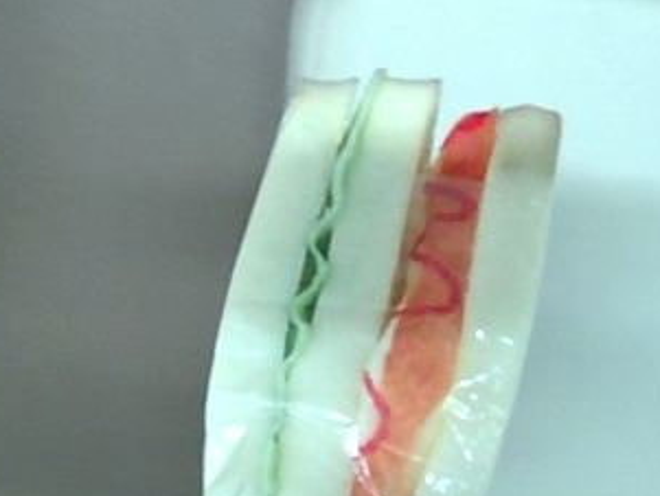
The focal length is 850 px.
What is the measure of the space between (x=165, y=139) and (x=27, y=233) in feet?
0.217

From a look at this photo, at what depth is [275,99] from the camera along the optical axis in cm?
32.2

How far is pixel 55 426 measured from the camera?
0.358m

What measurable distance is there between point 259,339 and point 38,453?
10.37 inches

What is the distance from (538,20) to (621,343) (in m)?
0.129

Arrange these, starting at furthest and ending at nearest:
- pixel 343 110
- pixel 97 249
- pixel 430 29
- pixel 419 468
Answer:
pixel 97 249
pixel 430 29
pixel 343 110
pixel 419 468

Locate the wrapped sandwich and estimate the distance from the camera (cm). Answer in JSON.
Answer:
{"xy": [373, 424], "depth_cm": 12.6}

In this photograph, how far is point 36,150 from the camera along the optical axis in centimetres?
33.0

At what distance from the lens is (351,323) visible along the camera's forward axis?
13.2 centimetres

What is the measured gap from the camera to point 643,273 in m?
0.326

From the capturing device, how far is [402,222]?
0.454 ft

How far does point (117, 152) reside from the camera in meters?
0.329

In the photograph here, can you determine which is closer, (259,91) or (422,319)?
(422,319)

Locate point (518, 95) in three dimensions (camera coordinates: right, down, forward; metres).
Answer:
(0.069, -0.056, 0.314)

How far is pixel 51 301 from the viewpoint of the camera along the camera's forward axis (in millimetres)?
345

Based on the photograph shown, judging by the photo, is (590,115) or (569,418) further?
(569,418)

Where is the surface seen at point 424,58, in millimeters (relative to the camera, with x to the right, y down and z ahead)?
(34, -68, 312)

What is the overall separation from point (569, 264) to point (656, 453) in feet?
0.305
